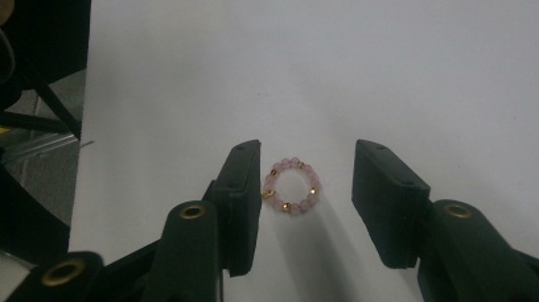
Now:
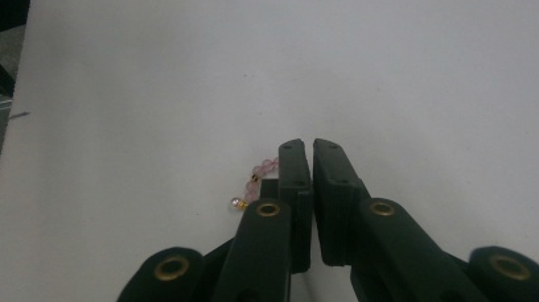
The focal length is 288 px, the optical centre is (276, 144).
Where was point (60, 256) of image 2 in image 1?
[125, 247]
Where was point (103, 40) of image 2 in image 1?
[144, 77]
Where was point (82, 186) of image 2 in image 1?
[137, 194]
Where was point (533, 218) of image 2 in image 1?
[524, 193]
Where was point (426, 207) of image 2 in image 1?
hidden
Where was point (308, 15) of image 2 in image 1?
[312, 35]
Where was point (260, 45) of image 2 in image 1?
[272, 66]
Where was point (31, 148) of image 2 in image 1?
[97, 168]
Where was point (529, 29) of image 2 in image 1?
[522, 21]
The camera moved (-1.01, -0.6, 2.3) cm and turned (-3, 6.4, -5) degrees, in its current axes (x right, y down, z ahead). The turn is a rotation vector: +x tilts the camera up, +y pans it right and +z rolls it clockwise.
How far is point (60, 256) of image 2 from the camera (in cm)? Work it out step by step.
In image 1: (125, 247)
Lens distortion: small
Corrected for the turn = (125, 247) rotated by (3, -6.4, 5) degrees = (76, 221)
Parallax in y = 221 − 256 = -35 px
Pixels from centre = 221 − 144 = 77 px
Depth = (focal length × move down − pixels from centre × move ahead) / parallax = (288 × (-0.6) − 77 × 2.3) / (-35) = (-172.8 − 177.1) / (-35) = -349.9 / (-35) = 10.0 cm
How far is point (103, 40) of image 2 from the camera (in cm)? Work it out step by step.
In image 1: (144, 77)
Lens distortion: small
Corrected for the turn = (144, 77) rotated by (3, -6.4, 5) degrees = (108, 43)
Parallax in x = 108 − 103 = 5 px, too small to triangulate
Depth by eye ≈ 16.3 cm
